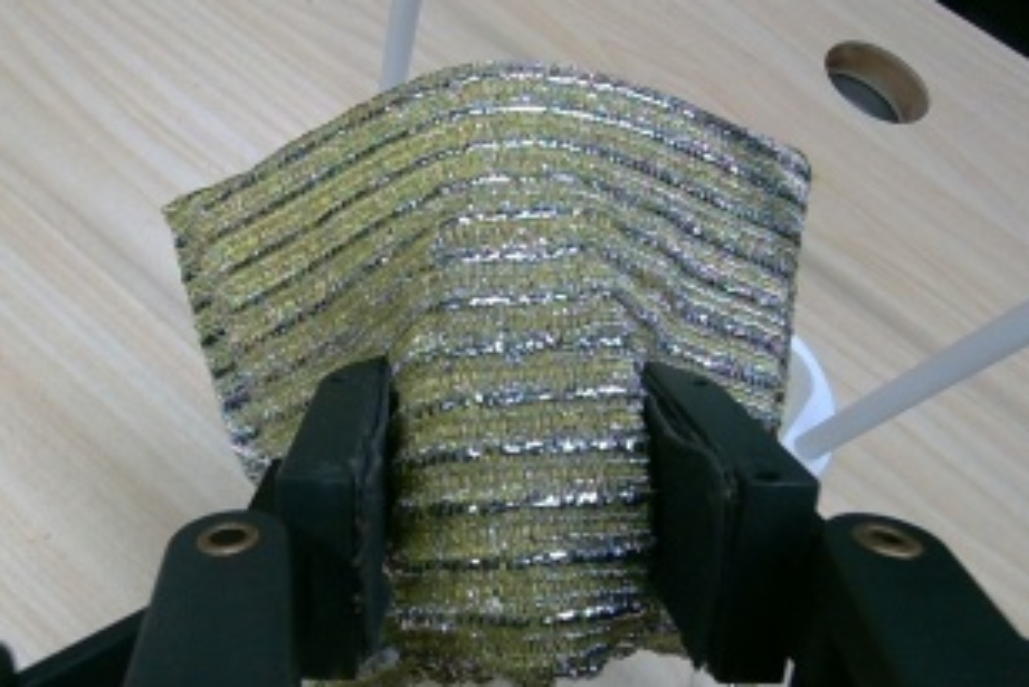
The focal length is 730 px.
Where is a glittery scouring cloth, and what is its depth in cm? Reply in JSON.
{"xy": [524, 232], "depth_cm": 9.9}
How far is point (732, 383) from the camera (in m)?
0.114
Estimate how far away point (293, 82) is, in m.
0.259
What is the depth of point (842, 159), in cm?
29.5
